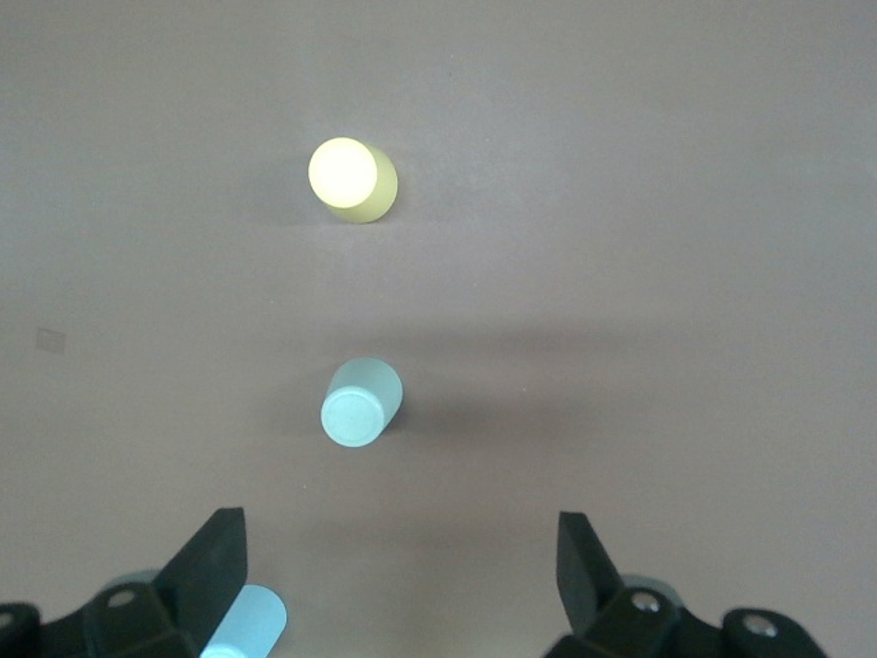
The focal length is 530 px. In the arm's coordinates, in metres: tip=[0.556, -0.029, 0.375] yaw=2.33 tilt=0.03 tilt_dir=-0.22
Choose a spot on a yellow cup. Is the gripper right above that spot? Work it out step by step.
Yellow cup: at (354, 180)
Going straight down, the gripper lands at: (436, 340)
Error right in the image ≈ -0.065 m
Error up in the image ≈ 0.147 m
Image right, in the arm's axes = (cos(yaw), sin(yaw)) = (cos(2.33), sin(2.33)) = (-0.688, 0.725)
Image up, in the arm's axes = (-sin(yaw), cos(yaw)) = (-0.725, -0.688)
Move = error right * image right + error up * image up = -0.065 * (-0.688, 0.725) + 0.147 * (-0.725, -0.688) = (-0.062, -0.148) m
Goal = tip + move = (0.556, -0.029) + (-0.062, -0.148) = (0.494, -0.177) m
Length of the move = sqrt((-0.062)^2 + (-0.148)^2) = 0.160 m
Lined up (within 0.02 m)? 0.160 >= 0.02, so no
